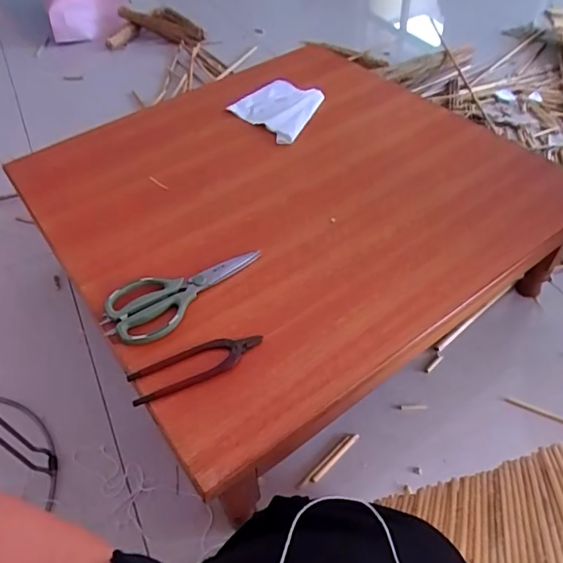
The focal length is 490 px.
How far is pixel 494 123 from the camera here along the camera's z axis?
129.2 centimetres

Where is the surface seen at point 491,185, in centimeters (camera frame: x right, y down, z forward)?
(32.1, -14.7, 74.6)

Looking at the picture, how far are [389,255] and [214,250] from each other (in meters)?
0.24

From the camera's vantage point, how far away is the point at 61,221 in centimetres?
74.0

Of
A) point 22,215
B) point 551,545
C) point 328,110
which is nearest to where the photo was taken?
point 551,545

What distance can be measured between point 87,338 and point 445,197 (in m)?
0.66

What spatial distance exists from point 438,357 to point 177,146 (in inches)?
24.22

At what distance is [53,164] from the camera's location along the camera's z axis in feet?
2.83

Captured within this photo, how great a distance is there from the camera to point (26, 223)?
111.4 cm

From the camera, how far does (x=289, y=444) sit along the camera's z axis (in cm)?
51.8

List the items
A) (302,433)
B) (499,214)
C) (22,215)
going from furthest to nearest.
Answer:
(22,215), (499,214), (302,433)

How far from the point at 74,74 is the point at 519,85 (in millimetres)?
1496

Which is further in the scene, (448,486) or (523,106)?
(523,106)

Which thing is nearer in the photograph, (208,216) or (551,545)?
(551,545)

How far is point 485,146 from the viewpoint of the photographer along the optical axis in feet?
2.60

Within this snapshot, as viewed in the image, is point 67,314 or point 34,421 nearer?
point 34,421

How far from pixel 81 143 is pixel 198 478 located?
0.69m

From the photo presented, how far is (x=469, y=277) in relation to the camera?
0.63 m

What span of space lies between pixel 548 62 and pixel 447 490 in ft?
4.46

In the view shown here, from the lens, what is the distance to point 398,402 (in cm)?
76.7

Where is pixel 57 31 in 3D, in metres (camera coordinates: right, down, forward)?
(-0.843, -0.943, 1.837)

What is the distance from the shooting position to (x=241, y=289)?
647mm

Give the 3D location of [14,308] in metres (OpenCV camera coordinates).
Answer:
(-0.561, 0.057, 1.026)
